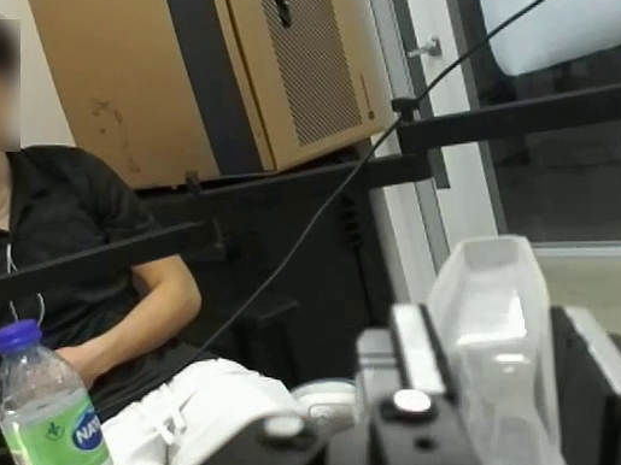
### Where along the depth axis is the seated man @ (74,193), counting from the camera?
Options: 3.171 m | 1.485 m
1.485 m

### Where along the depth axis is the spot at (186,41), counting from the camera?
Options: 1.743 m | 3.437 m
1.743 m

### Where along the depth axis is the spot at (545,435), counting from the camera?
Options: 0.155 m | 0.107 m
0.155 m

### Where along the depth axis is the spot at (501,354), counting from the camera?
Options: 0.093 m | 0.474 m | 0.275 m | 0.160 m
0.160 m

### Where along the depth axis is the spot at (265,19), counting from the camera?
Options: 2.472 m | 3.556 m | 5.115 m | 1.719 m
1.719 m

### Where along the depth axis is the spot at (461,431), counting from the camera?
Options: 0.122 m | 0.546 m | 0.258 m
0.122 m

